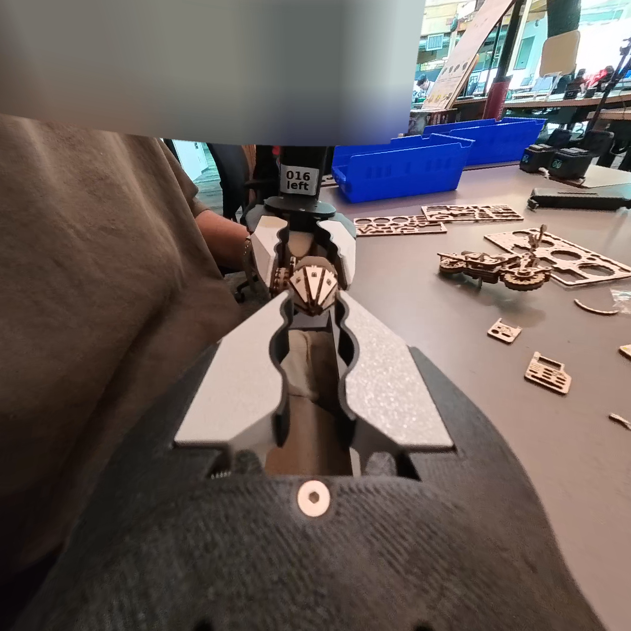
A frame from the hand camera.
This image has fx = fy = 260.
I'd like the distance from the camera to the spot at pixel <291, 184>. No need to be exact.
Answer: 11 inches.
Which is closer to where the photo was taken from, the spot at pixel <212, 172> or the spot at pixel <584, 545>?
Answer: The spot at pixel <584, 545>.
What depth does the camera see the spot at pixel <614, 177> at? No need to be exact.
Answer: 24 inches.
